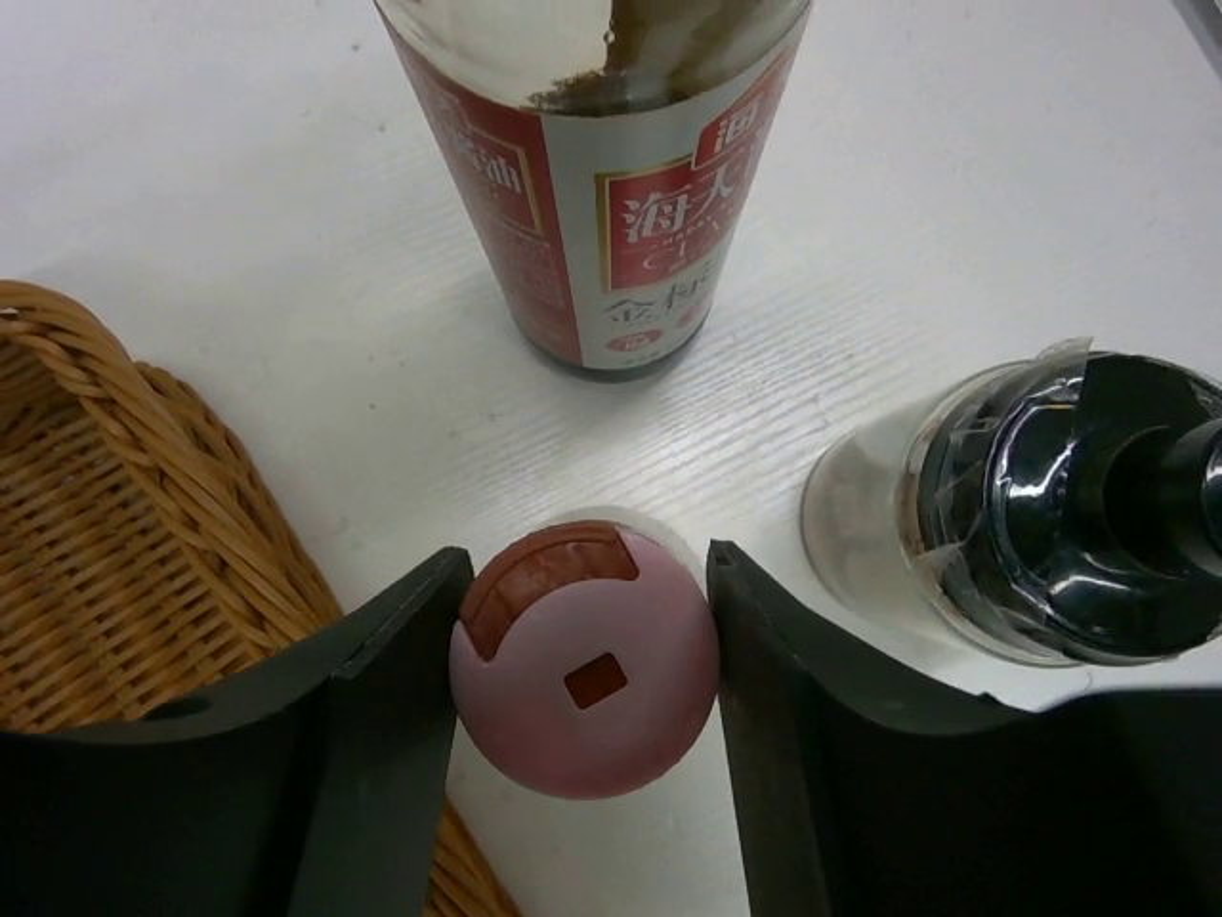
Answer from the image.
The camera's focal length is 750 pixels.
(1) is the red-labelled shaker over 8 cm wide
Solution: no
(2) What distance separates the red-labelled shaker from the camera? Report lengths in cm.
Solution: It's 11.6 cm away.
